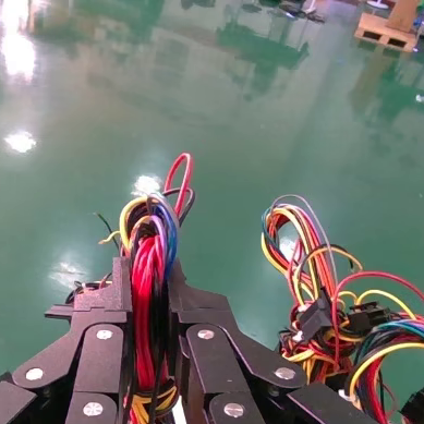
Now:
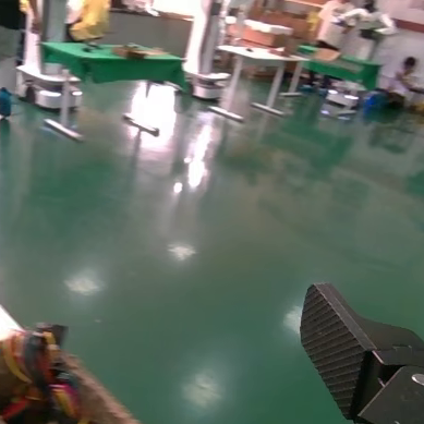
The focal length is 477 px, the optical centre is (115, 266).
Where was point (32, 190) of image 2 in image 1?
out of view
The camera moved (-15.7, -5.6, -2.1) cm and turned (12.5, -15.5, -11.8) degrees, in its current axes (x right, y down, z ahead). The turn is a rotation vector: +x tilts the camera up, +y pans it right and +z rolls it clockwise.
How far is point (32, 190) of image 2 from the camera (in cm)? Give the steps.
Match in image 1: out of view, so can't triangulate
Depth by eye ≈ 299.8 cm
